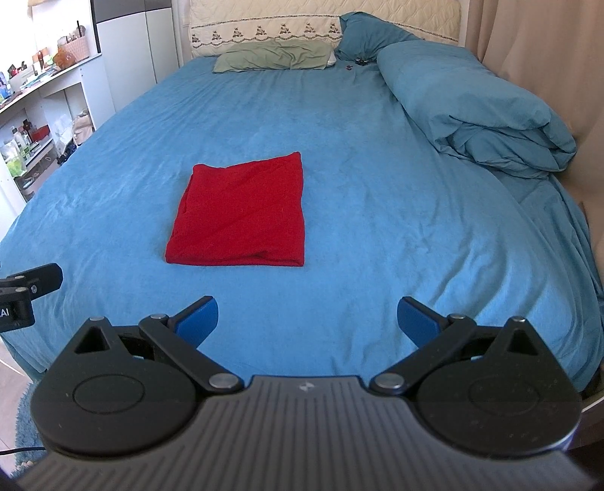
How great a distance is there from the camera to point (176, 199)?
54.7cm

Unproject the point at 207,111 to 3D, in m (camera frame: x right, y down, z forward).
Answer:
(-0.367, -0.466, 0.918)

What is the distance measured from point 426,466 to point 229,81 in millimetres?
1472

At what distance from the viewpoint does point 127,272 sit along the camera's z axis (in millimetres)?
405

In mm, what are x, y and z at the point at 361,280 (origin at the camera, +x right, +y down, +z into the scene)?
(82, 63, 416)

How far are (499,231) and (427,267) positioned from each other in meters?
0.218

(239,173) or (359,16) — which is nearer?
(239,173)

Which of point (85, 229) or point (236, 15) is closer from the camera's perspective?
point (85, 229)

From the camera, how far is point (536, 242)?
0.465 m

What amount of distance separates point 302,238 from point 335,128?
47.9 centimetres

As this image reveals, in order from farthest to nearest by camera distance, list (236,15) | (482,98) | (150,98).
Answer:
(236,15), (150,98), (482,98)

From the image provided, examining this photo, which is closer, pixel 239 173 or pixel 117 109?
pixel 239 173

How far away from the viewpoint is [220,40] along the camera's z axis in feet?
4.668

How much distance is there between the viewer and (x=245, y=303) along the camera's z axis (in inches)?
15.07

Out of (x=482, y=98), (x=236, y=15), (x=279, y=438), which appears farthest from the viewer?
(x=236, y=15)

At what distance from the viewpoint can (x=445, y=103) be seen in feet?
2.028

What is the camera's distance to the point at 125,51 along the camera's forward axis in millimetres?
1010

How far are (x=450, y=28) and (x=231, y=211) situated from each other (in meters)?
1.768

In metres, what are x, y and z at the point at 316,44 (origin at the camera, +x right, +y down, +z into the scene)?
(0.055, -1.114, 1.348)

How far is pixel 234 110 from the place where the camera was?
0.912m

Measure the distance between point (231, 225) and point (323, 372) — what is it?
0.954ft

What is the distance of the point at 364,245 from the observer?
0.466 meters

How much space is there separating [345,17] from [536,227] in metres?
1.542
